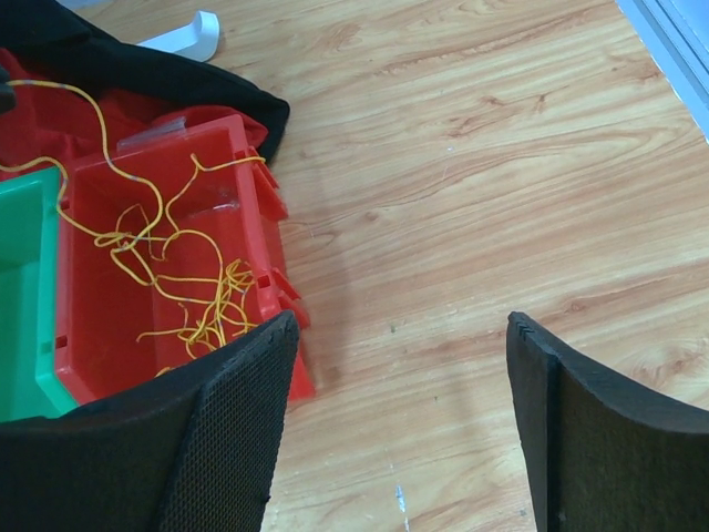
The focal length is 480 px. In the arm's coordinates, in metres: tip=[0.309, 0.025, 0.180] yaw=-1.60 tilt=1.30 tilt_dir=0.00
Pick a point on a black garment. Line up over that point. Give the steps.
Black garment: pixel (30, 27)
Spot straight below the gripper: (439, 406)
Offset right in the image: about -0.158 m
Offset up in the image: about 0.128 m
Image right, in the arm's axes = (cos(yaw), sin(yaw)) = (cos(-1.60), sin(-1.60)) = (-0.029, -1.000)
Image up, in the arm's axes = (-sin(yaw), cos(yaw)) = (1.000, -0.029)
Move = offset right * image right + offset up * image up = -0.158 * (-0.029, -1.000) + 0.128 * (1.000, -0.029) = (0.133, 0.154) m
Target = tip + move = (0.309, 0.025) + (0.133, 0.154) = (0.442, 0.179) m
Distance to move = sqrt(0.133^2 + 0.154^2) = 0.203 m
Lined up already (within 0.02 m)? 0.203 >= 0.02, so no
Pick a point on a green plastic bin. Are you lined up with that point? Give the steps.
Green plastic bin: pixel (10, 388)
Spot straight below the gripper: (439, 406)
Offset right in the image: about -0.298 m
Offset up in the image: about 0.013 m
Image right, in the arm's axes = (cos(yaw), sin(yaw)) = (cos(-1.60), sin(-1.60)) = (-0.029, -1.000)
Image up, in the arm's axes = (-sin(yaw), cos(yaw)) = (1.000, -0.029)
Move = offset right * image right + offset up * image up = -0.298 * (-0.029, -1.000) + 0.013 * (1.000, -0.029) = (0.022, 0.298) m
Target = tip + move = (0.309, 0.025) + (0.022, 0.298) = (0.331, 0.323) m
Distance to move = sqrt(0.022^2 + 0.298^2) = 0.299 m
Lined up (within 0.02 m)? 0.299 >= 0.02, so no
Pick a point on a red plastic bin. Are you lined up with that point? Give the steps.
Red plastic bin: pixel (89, 357)
Spot straight below the gripper: (439, 406)
Offset right in the image: about -0.190 m
Offset up in the image: about 0.017 m
Image right, in the arm's axes = (cos(yaw), sin(yaw)) = (cos(-1.60), sin(-1.60)) = (-0.029, -1.000)
Image up, in the arm's axes = (-sin(yaw), cos(yaw)) = (1.000, -0.029)
Move = offset right * image right + offset up * image up = -0.190 * (-0.029, -1.000) + 0.017 * (1.000, -0.029) = (0.023, 0.190) m
Target = tip + move = (0.309, 0.025) + (0.023, 0.190) = (0.332, 0.215) m
Distance to move = sqrt(0.023^2 + 0.190^2) = 0.191 m
Lined up (within 0.02 m)? 0.191 >= 0.02, so no
